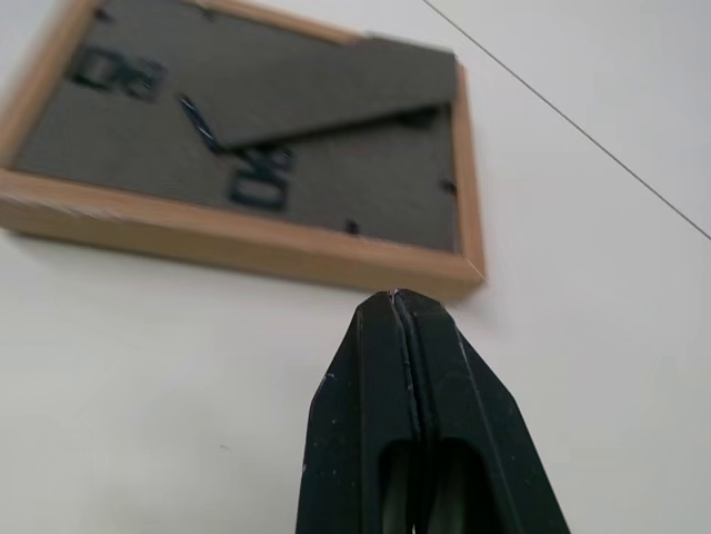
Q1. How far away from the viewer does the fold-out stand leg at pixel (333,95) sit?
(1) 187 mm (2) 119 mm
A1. 1

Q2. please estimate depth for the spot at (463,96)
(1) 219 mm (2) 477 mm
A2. 1

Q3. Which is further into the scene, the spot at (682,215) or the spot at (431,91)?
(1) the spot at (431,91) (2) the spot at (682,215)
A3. 2

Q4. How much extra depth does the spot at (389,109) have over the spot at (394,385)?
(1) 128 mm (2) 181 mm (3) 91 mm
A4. 1

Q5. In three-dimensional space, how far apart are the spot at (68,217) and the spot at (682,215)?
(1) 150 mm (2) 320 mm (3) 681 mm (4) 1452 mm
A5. 2

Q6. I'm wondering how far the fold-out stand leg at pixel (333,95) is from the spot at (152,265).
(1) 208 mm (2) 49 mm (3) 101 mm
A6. 3

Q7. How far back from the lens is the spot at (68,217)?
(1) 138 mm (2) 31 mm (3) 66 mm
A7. 1

